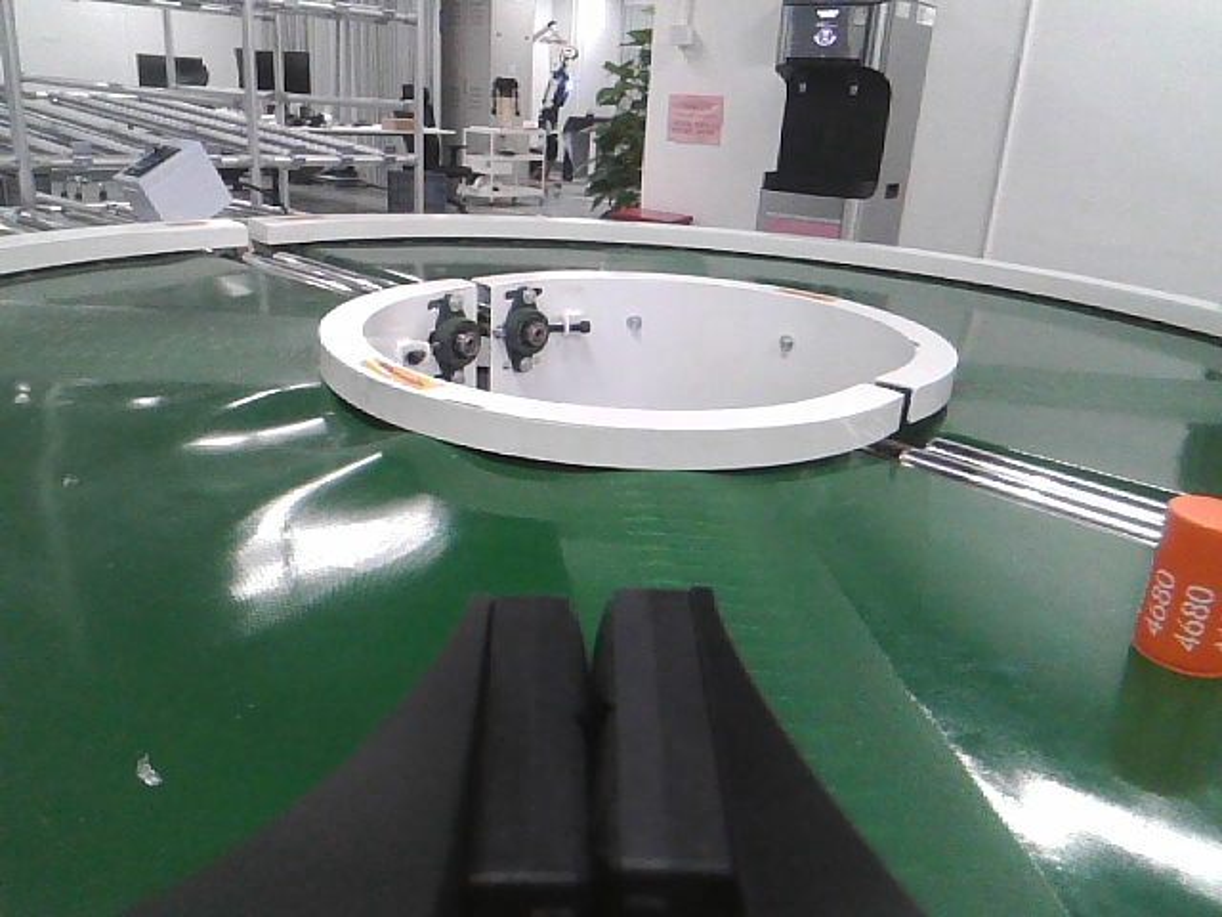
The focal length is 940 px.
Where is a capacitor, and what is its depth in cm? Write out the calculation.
Position in the image: (1184, 591)
Endpoints: (1177, 497), (1177, 673)
Size in pixels = 673 - 497 = 176 px
Physical size ≈ 8.4 cm
Depth = focal length × physical size / size in pixels = 940 × 8.4 / 176 = 44.9 cm
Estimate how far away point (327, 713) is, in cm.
38.3
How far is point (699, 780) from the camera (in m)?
0.08
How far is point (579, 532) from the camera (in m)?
0.56
